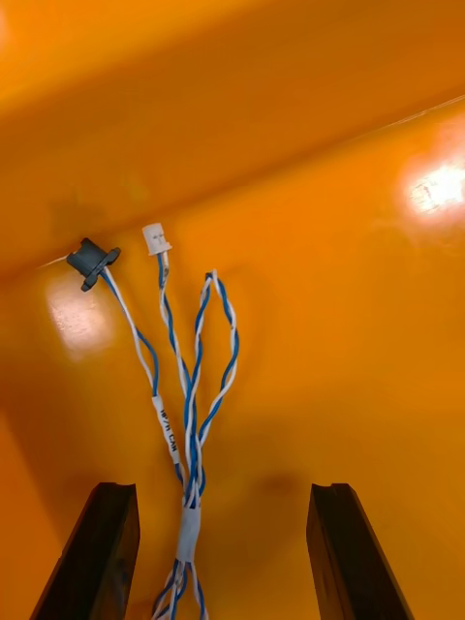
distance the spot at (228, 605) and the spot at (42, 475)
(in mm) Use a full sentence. The Euclidean distance from the spot at (228, 605) to the spot at (42, 475) measures 73mm.
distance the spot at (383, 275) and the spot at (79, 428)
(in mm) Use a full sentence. The Euclidean distance from the spot at (383, 275) to the spot at (79, 428) measures 102mm.
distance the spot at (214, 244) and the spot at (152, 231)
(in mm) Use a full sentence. The Euclidean distance from the spot at (214, 244) to the spot at (152, 231) measures 18mm.
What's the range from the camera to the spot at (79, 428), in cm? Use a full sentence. Relative to the camera, the spot at (79, 428) sits at a depth of 11.9cm.
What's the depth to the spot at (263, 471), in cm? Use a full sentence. Relative to the camera, the spot at (263, 471) sits at a depth of 11.6cm.
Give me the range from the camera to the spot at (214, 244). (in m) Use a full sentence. The spot at (214, 244) has a depth from the camera of 0.112m.
